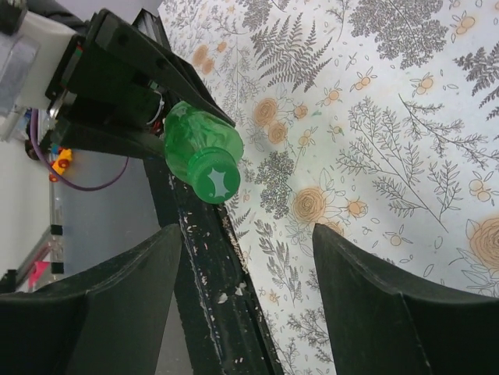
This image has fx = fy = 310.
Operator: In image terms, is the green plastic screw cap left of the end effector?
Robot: Yes.
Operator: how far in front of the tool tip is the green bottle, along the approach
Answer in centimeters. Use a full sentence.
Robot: In the pointing direction, the distance still to close between the jaws and the green bottle is 7.3 cm.
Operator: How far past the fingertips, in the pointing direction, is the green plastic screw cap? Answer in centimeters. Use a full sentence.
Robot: Measured along the approach axis, the fingertips are short of the green plastic screw cap by 4.2 cm.
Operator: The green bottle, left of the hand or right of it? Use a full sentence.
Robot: The green bottle lies to the gripper's left.
